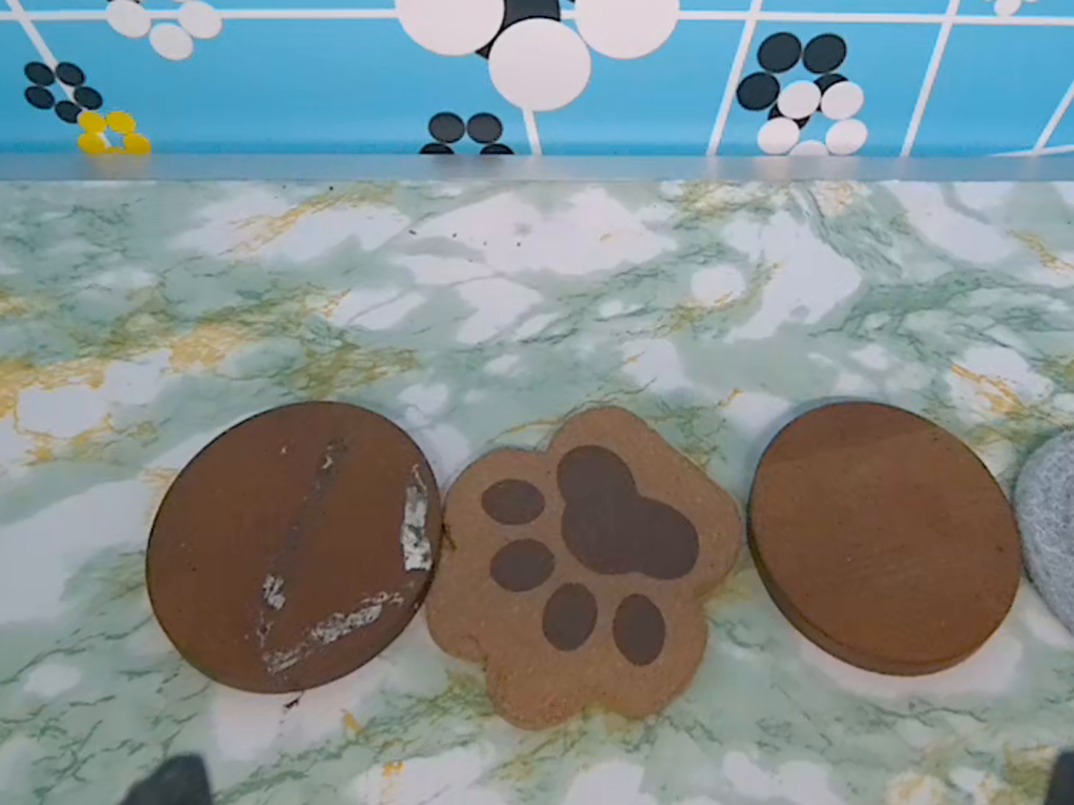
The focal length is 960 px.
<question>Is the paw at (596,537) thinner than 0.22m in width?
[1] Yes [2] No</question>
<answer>1</answer>
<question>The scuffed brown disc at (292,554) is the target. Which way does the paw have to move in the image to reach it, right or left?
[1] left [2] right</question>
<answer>1</answer>
